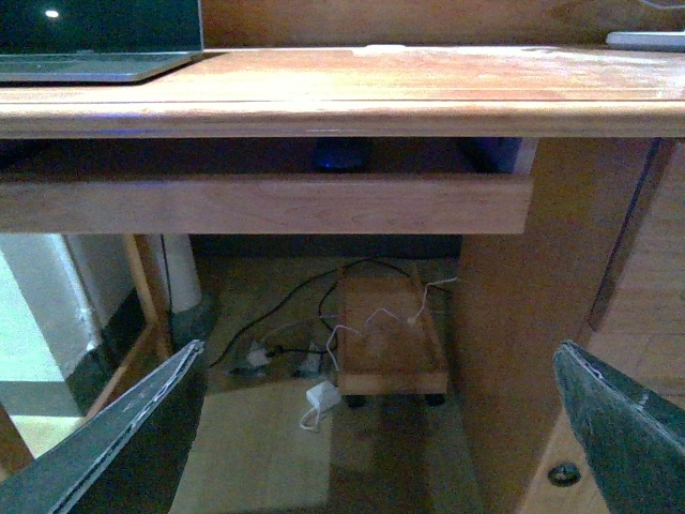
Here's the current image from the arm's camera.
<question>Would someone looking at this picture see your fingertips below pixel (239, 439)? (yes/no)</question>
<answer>No.</answer>
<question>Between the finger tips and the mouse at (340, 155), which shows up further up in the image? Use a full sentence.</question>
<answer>The mouse at (340, 155) is further up in the image.</answer>
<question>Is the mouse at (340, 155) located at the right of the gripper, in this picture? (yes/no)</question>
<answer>no</answer>
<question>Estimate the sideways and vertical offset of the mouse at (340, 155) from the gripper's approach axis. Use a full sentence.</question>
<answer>The in-plane displacement from the gripper axis to the mouse at (340, 155) amounts to 0.4 inches left and 1.3 inches down.</answer>
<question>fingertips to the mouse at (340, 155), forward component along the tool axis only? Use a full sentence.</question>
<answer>To be level with the mouse at (340, 155), the gripper must still advance 10.9 inches.</answer>
